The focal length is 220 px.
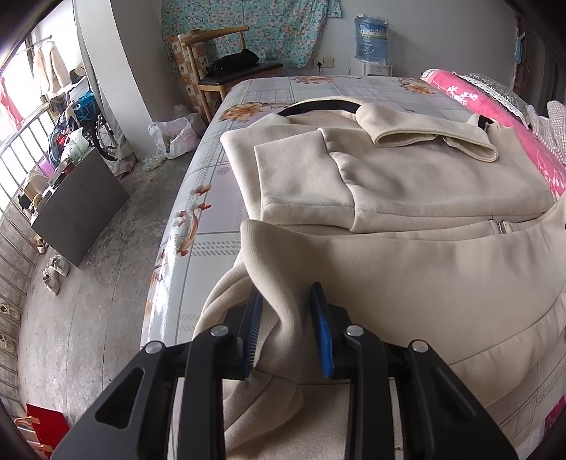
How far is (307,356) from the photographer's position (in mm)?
97

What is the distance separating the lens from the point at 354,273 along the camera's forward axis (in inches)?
4.68

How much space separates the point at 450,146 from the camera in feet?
0.627

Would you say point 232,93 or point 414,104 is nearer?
point 414,104

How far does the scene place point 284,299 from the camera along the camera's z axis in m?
0.099

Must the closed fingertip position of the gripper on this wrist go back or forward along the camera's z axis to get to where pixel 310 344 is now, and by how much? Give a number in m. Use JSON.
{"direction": "back", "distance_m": 0.031}

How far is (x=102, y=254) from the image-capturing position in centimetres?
82.5

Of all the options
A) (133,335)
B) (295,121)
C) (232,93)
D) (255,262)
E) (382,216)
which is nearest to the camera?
(255,262)

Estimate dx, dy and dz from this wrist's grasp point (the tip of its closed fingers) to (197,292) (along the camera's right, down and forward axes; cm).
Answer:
(-6.1, 0.4, 1.3)

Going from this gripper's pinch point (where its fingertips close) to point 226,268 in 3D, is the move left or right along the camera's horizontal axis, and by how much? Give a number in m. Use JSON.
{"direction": "left", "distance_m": 0.040}

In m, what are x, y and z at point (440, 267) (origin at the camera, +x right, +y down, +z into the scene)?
(0.105, 0.020, 0.117)

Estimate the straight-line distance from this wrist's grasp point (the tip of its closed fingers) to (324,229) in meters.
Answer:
0.049

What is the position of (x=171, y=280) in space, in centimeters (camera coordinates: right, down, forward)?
(-8.9, 3.4, 15.4)

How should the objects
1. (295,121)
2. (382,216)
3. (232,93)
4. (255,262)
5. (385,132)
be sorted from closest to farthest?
(255,262) → (382,216) → (385,132) → (295,121) → (232,93)

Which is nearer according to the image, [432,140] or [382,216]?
[382,216]

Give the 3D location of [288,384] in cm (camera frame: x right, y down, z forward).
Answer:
(0.3, 7.2, 8.9)

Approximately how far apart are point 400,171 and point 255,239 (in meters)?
0.155

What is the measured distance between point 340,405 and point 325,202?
124 millimetres

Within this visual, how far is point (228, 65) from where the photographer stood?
0.857m

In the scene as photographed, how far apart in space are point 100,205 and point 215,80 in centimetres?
90.3

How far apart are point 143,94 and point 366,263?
59.94 inches

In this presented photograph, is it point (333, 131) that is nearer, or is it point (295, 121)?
point (333, 131)

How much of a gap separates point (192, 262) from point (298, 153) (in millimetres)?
127

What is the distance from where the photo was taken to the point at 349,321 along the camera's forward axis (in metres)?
0.084

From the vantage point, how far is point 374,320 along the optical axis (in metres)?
0.108

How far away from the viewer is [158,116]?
3.617 feet

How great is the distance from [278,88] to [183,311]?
0.469m
